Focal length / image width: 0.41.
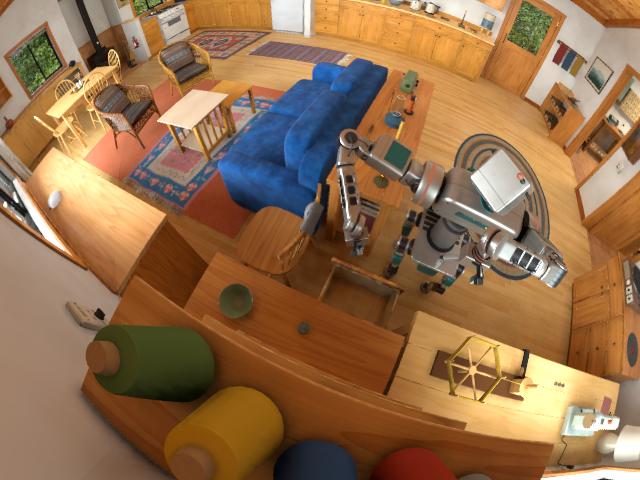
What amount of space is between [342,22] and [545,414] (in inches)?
224.64

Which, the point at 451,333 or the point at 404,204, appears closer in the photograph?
the point at 451,333

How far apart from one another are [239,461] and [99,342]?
0.419 feet

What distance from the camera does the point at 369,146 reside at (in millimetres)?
1002

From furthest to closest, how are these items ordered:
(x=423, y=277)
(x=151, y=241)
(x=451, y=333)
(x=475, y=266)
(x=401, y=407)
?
(x=423, y=277) → (x=151, y=241) → (x=451, y=333) → (x=475, y=266) → (x=401, y=407)

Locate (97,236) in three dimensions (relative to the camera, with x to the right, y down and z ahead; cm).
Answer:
(-135.6, -2.1, 118.6)

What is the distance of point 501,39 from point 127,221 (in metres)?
5.86

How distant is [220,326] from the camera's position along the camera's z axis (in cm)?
57.4

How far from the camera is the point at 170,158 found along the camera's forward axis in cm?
245.7

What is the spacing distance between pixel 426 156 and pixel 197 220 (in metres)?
2.38

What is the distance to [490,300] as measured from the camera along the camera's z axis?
1.87 metres

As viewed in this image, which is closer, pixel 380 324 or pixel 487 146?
pixel 380 324

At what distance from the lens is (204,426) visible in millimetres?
131

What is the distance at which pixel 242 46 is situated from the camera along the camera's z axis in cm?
379.8

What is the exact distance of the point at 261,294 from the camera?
1084 millimetres

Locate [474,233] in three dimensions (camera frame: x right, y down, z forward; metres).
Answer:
(1.444, -0.061, 2.147)

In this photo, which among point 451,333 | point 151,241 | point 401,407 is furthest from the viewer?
point 151,241

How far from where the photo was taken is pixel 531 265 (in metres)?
0.62

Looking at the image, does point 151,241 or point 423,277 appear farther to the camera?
point 423,277

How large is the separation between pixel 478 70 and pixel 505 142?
1.64 metres

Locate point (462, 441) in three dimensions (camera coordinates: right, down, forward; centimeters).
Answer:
(18.2, 25.8, 22.8)

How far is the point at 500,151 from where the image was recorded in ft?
2.26

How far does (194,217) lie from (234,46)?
153.22 inches
